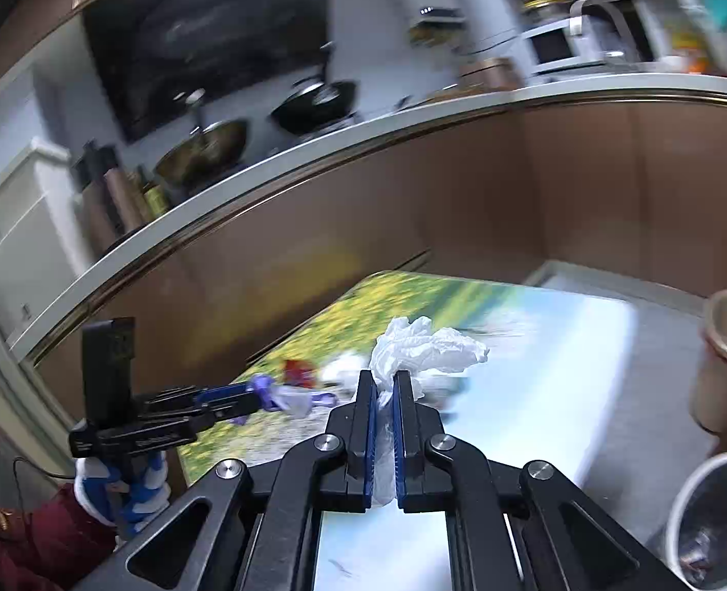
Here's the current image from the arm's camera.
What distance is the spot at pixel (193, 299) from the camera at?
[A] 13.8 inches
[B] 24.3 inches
B
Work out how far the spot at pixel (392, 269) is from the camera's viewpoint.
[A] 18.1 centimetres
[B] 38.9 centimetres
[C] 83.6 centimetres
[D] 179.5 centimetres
C
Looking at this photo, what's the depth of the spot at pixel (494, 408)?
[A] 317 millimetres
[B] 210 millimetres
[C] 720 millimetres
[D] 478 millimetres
A
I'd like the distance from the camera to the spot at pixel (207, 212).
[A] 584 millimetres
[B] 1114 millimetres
A
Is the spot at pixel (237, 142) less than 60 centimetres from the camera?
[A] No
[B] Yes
A
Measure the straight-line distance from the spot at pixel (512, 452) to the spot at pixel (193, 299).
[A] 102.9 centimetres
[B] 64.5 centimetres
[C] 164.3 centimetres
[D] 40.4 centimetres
B
